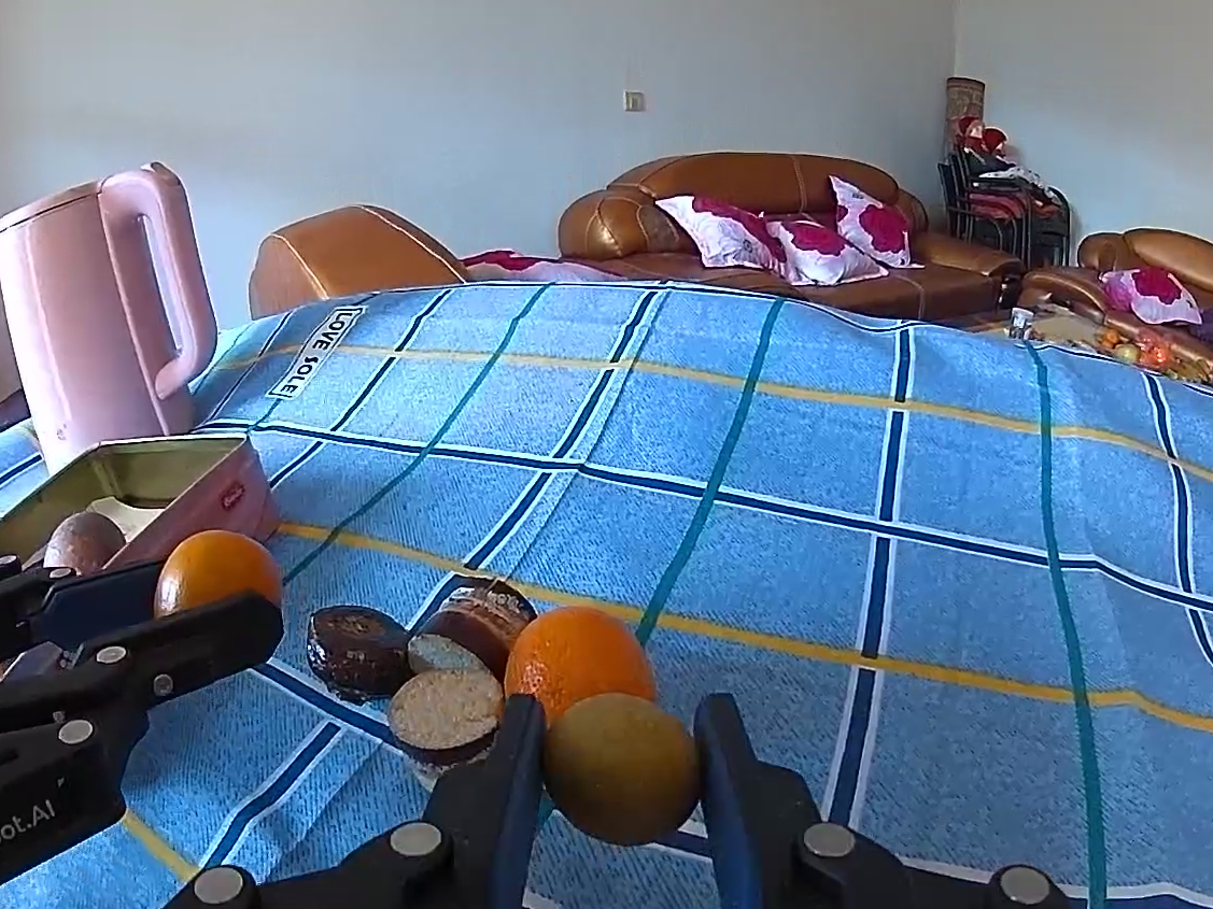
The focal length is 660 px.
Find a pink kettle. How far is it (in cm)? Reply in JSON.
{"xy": [107, 298], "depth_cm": 33.1}
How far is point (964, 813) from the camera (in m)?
0.152
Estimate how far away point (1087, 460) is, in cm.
25.6
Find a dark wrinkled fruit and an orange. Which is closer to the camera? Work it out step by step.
Dark wrinkled fruit: pixel (357, 648), depth: about 19.1 cm
Orange: pixel (573, 653), depth: about 16.4 cm
Compare the depths: 16.4 < 19.1
Answer: orange
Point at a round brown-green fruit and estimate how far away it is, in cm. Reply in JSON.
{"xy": [620, 765], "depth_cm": 10.1}
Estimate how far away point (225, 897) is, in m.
0.061
